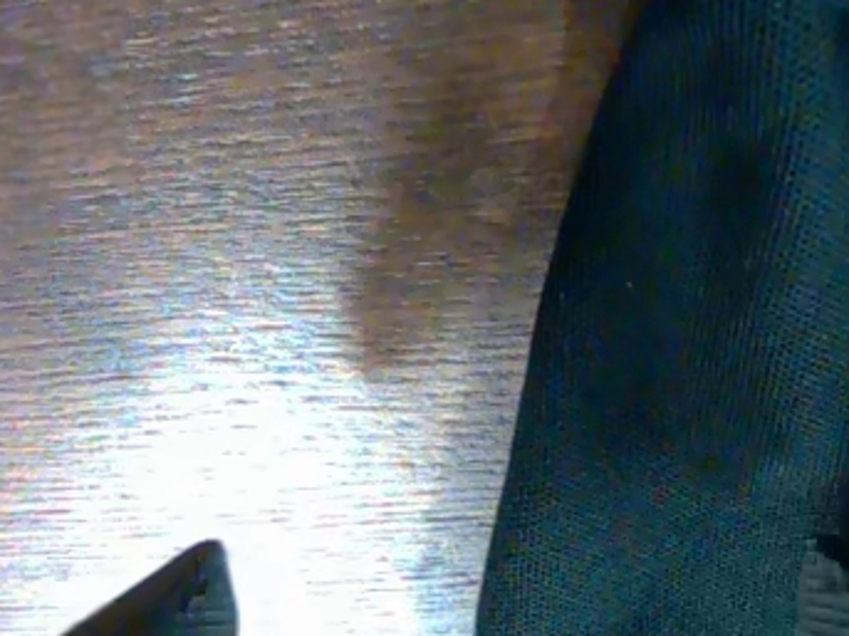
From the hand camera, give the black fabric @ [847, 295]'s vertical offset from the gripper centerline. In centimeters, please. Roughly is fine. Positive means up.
3

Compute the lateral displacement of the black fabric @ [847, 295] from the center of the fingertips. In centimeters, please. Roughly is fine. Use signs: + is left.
-4

